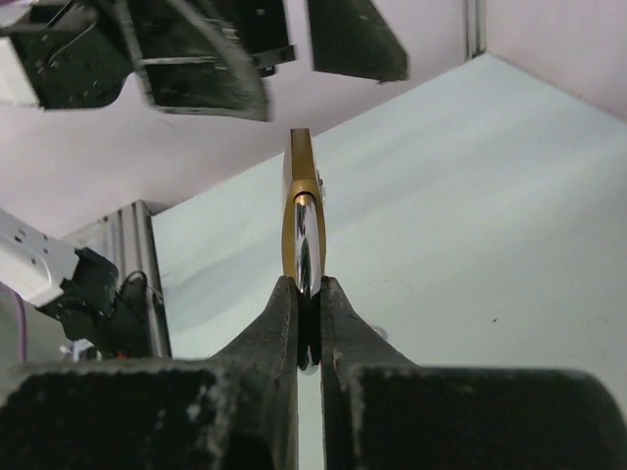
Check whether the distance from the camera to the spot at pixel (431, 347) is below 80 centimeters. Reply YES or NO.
YES
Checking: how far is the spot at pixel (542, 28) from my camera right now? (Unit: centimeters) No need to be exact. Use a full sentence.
The spot at pixel (542, 28) appears at a camera distance of 67 centimeters.
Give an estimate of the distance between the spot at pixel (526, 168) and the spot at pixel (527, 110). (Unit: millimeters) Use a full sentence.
The real-world distance between the spot at pixel (526, 168) and the spot at pixel (527, 110) is approximately 138 millimeters.
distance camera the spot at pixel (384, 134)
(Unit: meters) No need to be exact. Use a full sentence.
The spot at pixel (384, 134) has a depth from the camera of 0.73 meters.
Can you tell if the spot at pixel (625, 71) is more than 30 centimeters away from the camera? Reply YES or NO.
YES
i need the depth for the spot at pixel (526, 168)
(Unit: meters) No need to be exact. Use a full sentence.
The spot at pixel (526, 168) sits 0.58 meters from the camera.
